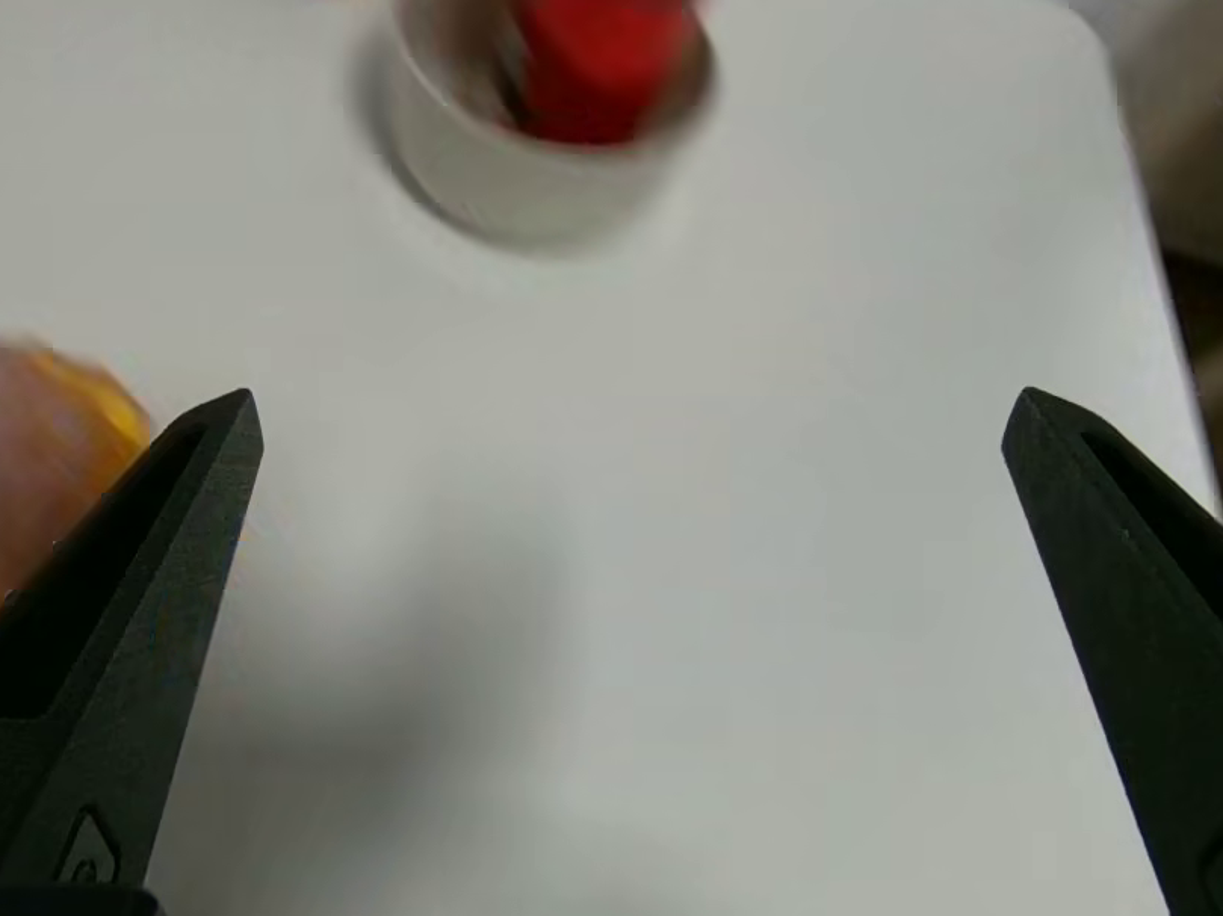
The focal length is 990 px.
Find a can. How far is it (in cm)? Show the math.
Position in the image: (611, 32)
Edge pixels: (519, 28), (697, 28)
Span in pixels = 697 - 519 = 178 px
True span ≈ 6.1 cm
Distance = focal length * true span / span in pixels = 990 * 6.1 / 178 = 33.9 cm
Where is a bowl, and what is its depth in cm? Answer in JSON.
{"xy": [492, 171], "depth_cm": 33.0}
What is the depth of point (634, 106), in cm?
35.4
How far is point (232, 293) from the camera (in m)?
0.332
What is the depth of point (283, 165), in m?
0.364
